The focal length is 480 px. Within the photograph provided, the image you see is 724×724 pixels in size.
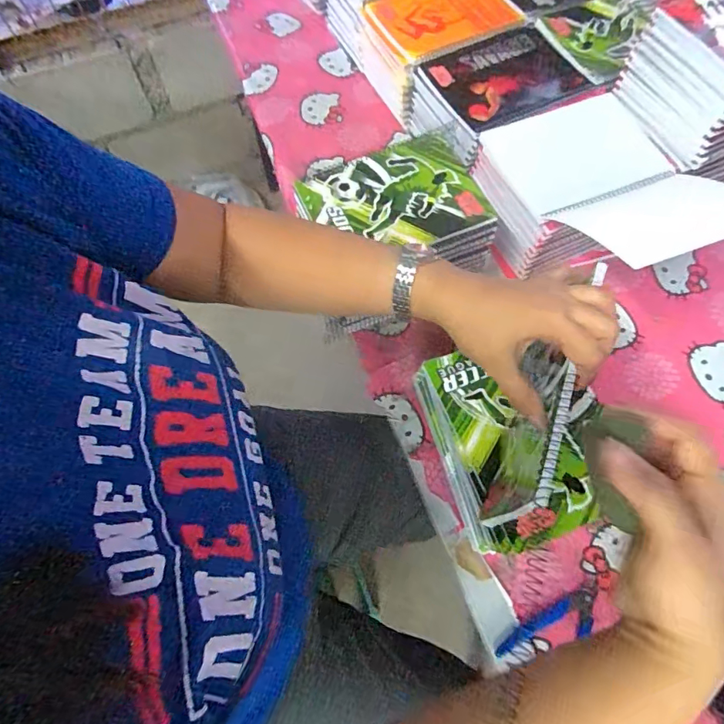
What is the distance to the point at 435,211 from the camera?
564 mm

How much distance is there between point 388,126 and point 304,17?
0.32m

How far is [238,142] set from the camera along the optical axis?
4.663 feet

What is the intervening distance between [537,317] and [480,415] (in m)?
0.17

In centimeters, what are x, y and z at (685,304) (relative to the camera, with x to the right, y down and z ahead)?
(43.6, -7.8, 64.5)

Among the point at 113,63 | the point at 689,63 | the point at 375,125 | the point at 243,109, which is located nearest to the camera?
the point at 689,63

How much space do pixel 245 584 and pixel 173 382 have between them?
0.13 m

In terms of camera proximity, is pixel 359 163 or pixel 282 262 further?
pixel 359 163

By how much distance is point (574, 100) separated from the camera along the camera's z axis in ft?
2.08

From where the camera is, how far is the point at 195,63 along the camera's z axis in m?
1.28

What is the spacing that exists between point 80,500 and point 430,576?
108.2 cm

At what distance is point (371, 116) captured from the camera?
0.80 m

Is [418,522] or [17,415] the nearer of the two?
[17,415]

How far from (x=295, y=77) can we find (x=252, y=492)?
2.562 ft

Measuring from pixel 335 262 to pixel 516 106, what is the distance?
1.413ft

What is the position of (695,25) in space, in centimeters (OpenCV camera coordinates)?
(38.0, -38.3, 54.2)

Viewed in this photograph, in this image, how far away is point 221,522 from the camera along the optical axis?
0.935ft

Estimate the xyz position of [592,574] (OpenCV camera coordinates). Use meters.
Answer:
(0.243, 0.223, 0.509)

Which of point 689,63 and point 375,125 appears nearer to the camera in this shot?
point 689,63

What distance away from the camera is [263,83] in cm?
83.2

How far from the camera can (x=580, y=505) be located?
1.458 feet

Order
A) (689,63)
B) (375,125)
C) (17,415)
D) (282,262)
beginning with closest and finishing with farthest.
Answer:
(17,415) → (282,262) → (689,63) → (375,125)

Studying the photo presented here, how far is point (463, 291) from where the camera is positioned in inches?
14.13
